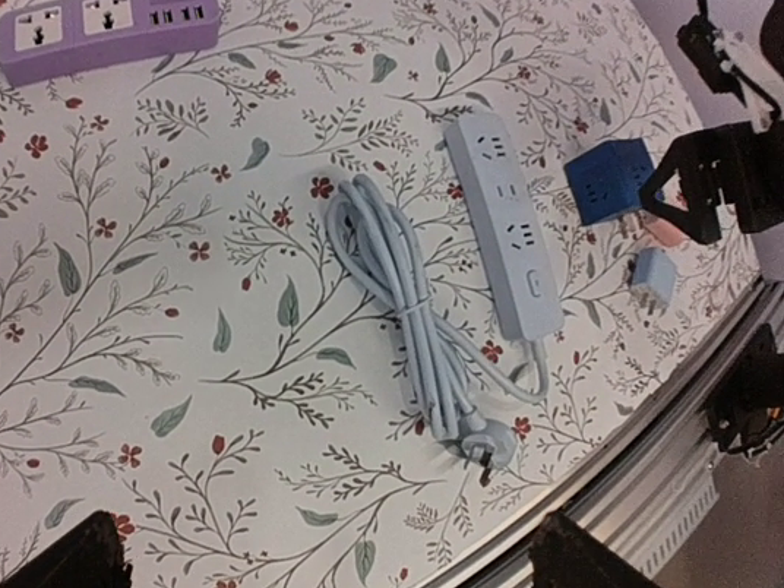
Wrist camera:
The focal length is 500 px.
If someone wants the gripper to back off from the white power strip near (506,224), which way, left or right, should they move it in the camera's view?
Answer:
Left.
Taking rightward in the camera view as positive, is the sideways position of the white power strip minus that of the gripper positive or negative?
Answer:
Positive.
